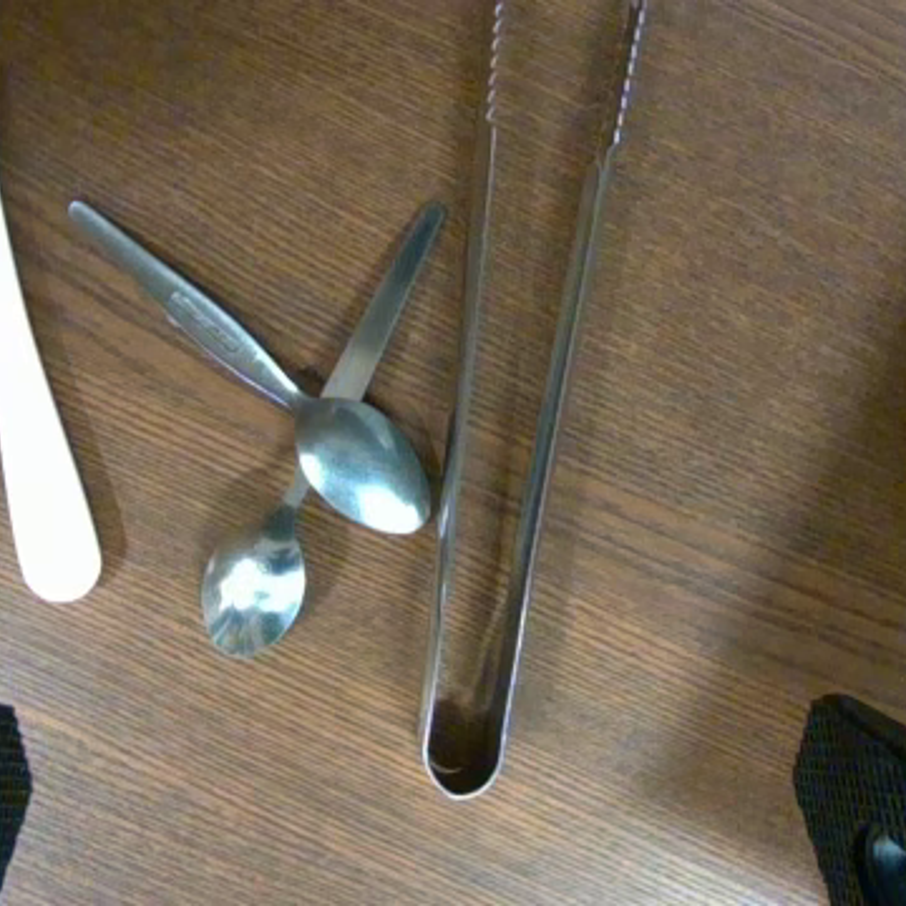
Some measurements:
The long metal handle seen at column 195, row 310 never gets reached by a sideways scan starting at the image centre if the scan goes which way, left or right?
Right.
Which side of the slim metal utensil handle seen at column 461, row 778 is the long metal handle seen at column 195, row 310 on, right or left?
Left.
